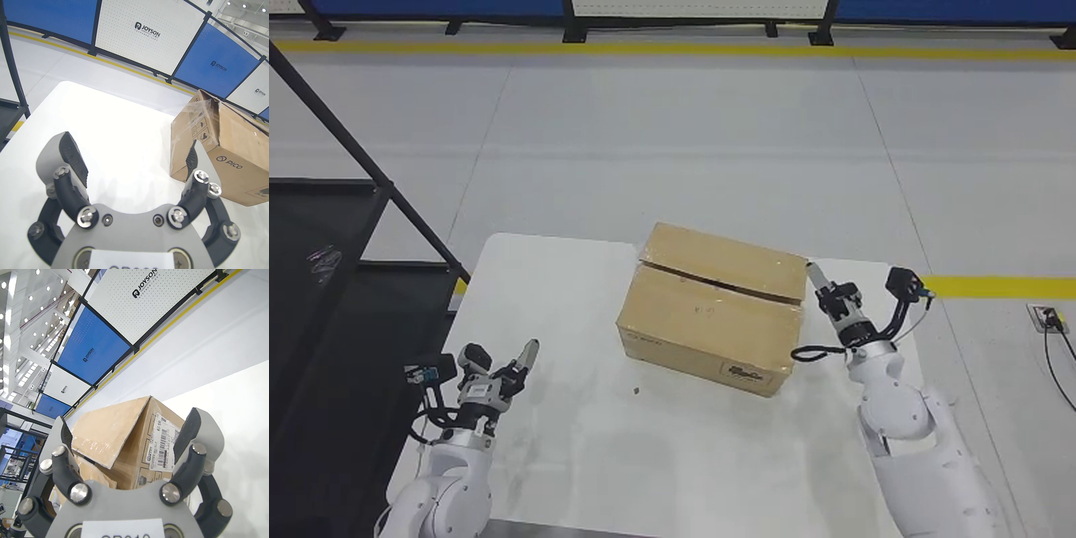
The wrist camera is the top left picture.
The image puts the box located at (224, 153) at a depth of 0.22 metres.
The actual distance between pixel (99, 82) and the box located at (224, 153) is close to 1.61 metres.
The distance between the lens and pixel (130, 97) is 1.59 metres.
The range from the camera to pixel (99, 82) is 1.53 metres.
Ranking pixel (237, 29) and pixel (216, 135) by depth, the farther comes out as pixel (237, 29).
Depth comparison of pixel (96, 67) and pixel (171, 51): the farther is pixel (171, 51).
